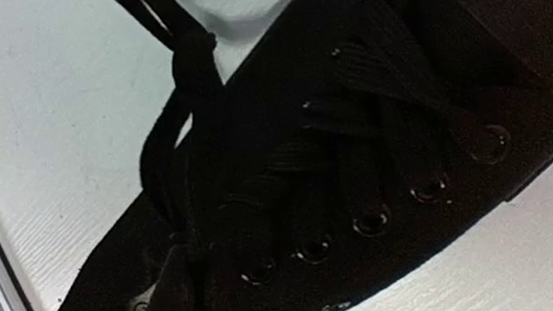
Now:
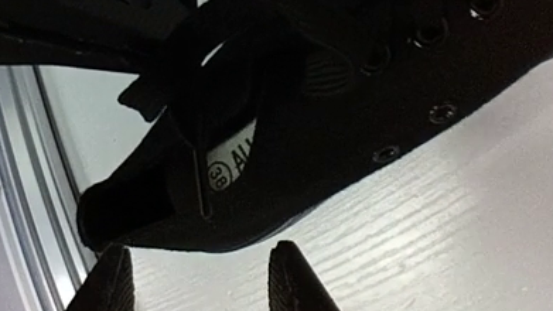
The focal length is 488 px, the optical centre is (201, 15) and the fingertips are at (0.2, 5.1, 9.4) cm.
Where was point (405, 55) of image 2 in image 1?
[290, 267]
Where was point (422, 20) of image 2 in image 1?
[305, 236]
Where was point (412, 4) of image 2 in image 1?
[295, 217]
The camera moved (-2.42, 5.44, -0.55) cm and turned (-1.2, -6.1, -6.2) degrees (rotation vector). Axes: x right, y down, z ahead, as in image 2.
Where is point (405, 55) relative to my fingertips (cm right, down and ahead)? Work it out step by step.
Same point in image 1: (290, 267)
Lens distortion: too large to triangulate
Depth by eye ≈ 11.7 cm
Right of the camera ≈ 5.2 cm
Down from the camera ≈ 1.0 cm
From the fingertips = (right, down, depth) − fingertips = (5.2, 1.0, 11.7) − (0.2, 5.1, 9.4) = (5.0, -4.1, 2.3) cm
Between the fingers? no
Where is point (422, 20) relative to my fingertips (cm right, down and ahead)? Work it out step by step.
Same point in image 1: (305, 236)
Lens distortion: too large to triangulate
Depth by eye ≈ 11.5 cm
Right of the camera ≈ 5.6 cm
Down from the camera ≈ 0.1 cm
From the fingertips = (right, down, depth) − fingertips = (5.6, 0.1, 11.5) − (0.2, 5.1, 9.4) = (5.4, -5.0, 2.1) cm
Between the fingers? no
